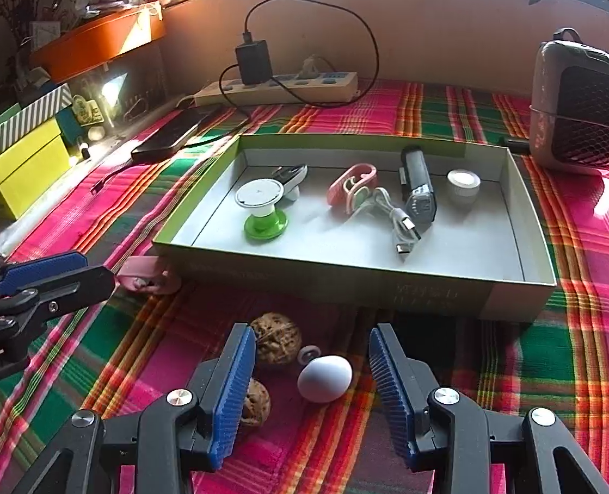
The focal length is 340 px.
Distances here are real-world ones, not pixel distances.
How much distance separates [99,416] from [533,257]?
0.724 ft

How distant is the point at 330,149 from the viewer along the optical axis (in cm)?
28.2

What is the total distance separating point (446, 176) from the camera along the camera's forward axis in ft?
0.865

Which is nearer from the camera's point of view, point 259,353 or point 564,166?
point 259,353

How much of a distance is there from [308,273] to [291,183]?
9.6 centimetres

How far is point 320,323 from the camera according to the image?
18.5cm

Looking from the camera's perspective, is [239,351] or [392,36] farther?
[392,36]

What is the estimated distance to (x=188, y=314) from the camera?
0.201 m

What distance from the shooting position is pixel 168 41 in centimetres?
54.0

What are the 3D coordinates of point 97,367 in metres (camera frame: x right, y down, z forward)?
(-0.135, 0.078, 0.177)

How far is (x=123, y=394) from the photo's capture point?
0.533 ft

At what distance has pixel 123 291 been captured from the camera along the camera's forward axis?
0.223m

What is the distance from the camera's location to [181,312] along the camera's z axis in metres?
0.203

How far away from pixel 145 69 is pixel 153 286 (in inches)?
20.23

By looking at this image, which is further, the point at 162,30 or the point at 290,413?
the point at 162,30

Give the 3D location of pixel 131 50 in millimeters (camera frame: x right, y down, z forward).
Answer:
(-298, -338, 446)

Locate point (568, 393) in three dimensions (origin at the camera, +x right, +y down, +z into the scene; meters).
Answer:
(0.140, 0.078, 0.124)

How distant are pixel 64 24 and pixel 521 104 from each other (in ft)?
2.466

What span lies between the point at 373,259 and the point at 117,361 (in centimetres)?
17.8

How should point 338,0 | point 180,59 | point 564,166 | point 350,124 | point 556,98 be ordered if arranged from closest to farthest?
point 556,98 → point 564,166 → point 350,124 → point 338,0 → point 180,59

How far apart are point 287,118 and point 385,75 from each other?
21.4 centimetres

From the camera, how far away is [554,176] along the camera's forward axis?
25.9 centimetres

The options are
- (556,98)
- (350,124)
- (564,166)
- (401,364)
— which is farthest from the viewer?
(350,124)
